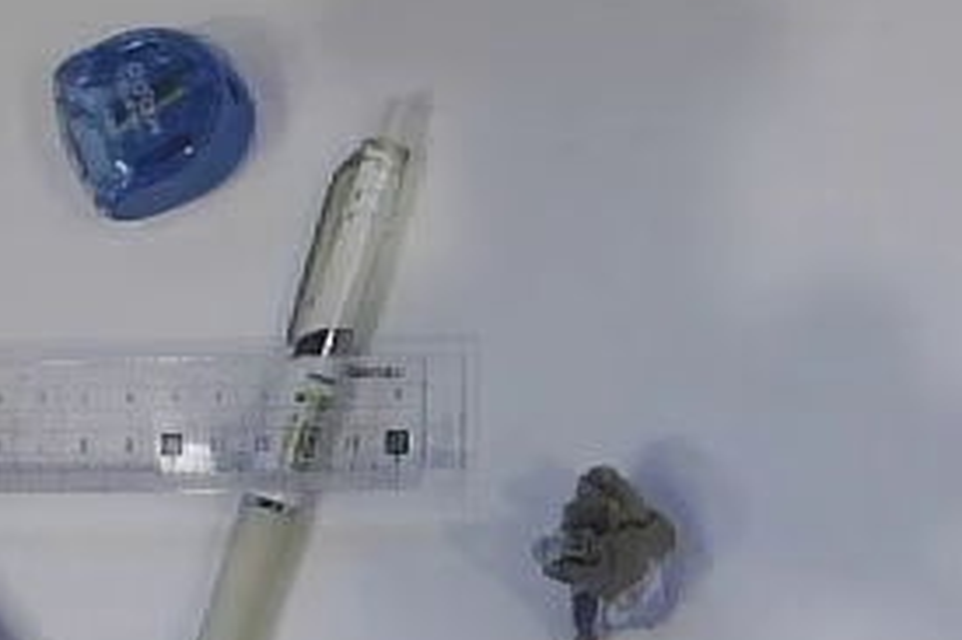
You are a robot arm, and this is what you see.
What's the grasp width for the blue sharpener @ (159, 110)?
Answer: ~4.1cm
